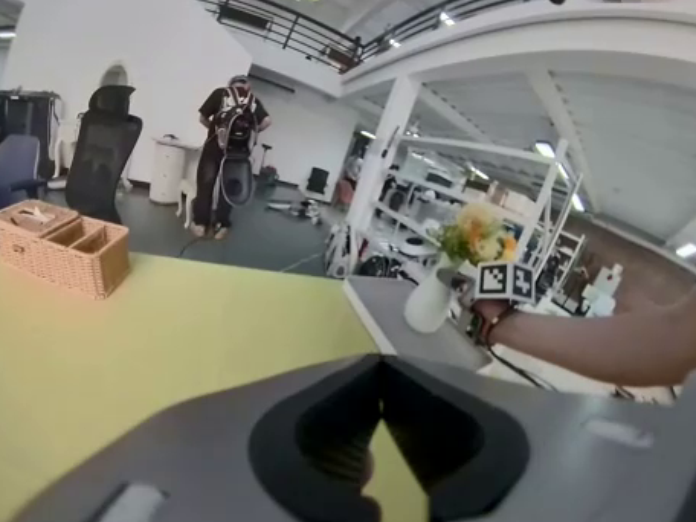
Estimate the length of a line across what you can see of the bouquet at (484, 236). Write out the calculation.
True span ≈ 13.0 cm
Edges: (455, 262), (501, 222)
Apparent span = √((501 - 455)² + (262 - 222)²) = 61 px
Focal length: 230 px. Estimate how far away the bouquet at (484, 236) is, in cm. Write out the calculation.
Depth = focal length × true span / apparent span = 230 × 13.0 / 61 = 49.0 cm
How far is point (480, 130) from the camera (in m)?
4.011
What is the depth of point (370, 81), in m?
3.188
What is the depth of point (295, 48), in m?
3.574
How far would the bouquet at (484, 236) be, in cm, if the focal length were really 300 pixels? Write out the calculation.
Depth = focal length × true span / apparent span = 300 × 13.0 / 61 = 63.9 cm
